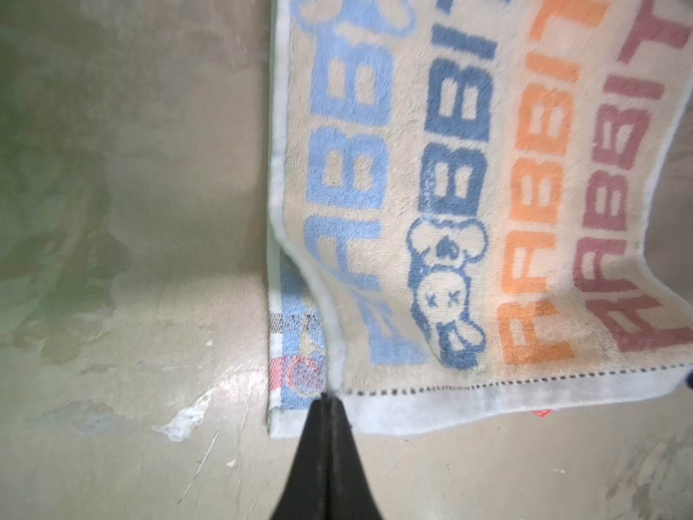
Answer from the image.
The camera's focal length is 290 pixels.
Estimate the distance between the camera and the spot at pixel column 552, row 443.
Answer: 238 mm
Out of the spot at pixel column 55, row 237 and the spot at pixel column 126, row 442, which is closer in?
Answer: the spot at pixel column 55, row 237
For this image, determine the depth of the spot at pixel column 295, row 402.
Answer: 160 mm
